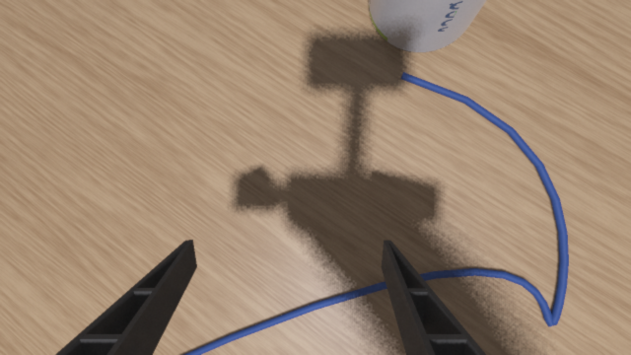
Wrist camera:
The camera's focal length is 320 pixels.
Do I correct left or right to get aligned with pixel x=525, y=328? Pretty sure it's right.
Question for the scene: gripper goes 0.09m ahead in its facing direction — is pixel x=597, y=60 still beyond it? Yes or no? Yes.
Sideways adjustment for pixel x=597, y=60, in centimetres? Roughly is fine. It comes to 20cm to the right.
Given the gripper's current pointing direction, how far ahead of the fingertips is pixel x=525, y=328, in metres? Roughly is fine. About 0.05m.
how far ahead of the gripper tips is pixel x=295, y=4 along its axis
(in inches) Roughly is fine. Close to 7in.
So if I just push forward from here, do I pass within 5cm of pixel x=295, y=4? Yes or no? No.
